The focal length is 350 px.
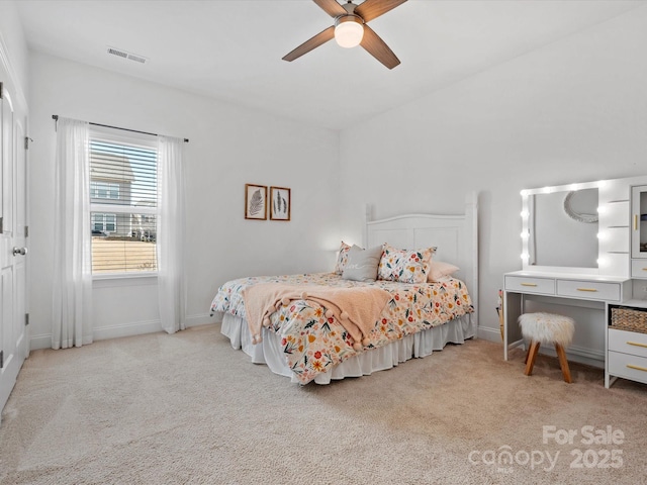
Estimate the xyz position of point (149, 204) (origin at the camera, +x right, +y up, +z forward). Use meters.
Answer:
(-1.97, 0.43, 3.95)

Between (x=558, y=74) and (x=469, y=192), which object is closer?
(x=558, y=74)

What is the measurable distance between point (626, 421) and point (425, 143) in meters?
3.22

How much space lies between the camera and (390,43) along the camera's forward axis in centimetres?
312

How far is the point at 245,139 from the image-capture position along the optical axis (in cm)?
458

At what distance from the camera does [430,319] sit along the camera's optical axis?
3111mm

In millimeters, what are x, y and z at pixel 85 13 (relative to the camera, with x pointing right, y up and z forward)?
(-1855, 1784, 2721)

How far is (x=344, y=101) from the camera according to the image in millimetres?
4414

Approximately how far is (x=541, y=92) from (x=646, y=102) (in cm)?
79

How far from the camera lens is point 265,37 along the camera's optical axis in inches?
119

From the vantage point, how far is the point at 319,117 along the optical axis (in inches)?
196

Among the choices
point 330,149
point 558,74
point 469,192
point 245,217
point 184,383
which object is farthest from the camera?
point 330,149

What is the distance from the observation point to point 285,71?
3627 millimetres

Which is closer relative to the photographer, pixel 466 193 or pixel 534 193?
pixel 534 193

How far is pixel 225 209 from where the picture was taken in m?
4.41

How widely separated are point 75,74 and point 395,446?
4.26m

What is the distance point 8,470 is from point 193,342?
198 centimetres

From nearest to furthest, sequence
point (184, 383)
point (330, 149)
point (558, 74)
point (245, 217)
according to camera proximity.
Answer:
point (184, 383), point (558, 74), point (245, 217), point (330, 149)

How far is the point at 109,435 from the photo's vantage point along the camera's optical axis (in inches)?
72.4

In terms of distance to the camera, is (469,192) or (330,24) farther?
(469,192)

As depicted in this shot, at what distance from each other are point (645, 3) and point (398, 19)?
72.5 inches

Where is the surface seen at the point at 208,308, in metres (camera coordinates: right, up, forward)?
(-1.41, -0.81, 4.29)

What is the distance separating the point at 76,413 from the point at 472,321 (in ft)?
11.3
